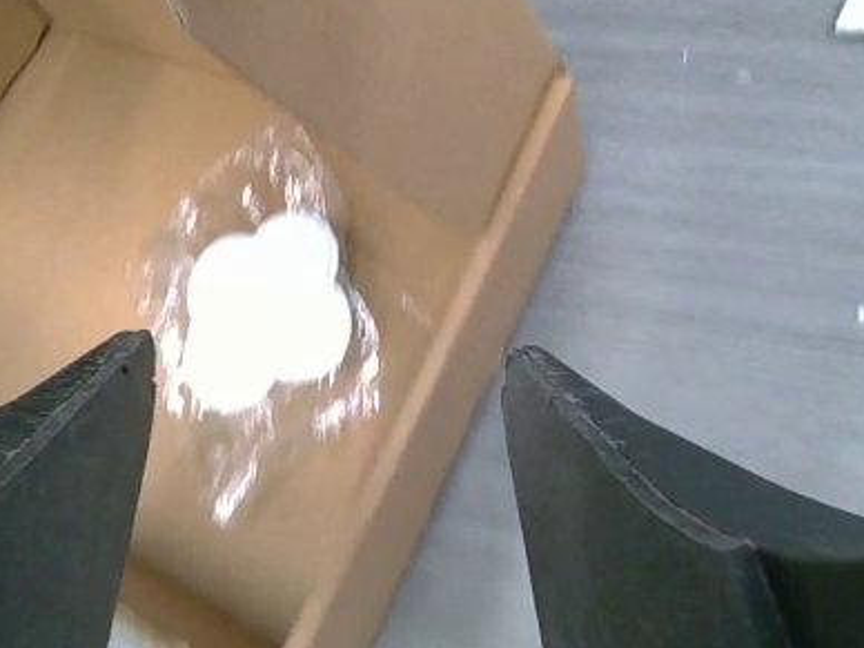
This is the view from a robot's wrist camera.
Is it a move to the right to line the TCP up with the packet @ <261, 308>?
No.
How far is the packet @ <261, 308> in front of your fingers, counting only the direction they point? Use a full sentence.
Moving straight along its axis, the tool tip reaches the level of the packet @ <261, 308> after 9.7 centimetres.
